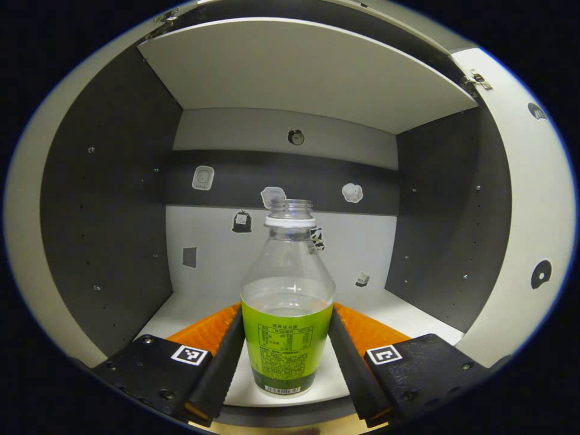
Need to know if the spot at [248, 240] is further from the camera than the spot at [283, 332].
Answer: Yes.
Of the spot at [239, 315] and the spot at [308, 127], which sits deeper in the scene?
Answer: The spot at [308, 127] is further.
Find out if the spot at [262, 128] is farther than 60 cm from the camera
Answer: No.
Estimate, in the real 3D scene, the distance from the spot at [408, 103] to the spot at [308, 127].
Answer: Best guess: 20.0 cm.
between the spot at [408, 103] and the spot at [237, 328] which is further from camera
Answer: The spot at [408, 103] lies farther out.
